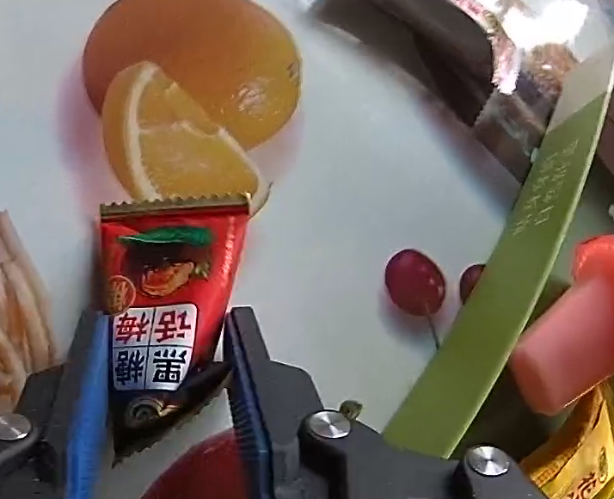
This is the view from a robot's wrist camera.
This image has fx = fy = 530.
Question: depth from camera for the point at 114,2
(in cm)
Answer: 14.4 cm

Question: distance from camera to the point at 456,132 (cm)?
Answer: 17.1 cm

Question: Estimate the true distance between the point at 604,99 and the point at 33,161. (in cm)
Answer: 17.4 cm

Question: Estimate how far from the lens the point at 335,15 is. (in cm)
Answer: 16.7 cm

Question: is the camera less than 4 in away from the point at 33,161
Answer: no

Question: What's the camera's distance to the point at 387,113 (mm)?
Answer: 164 mm

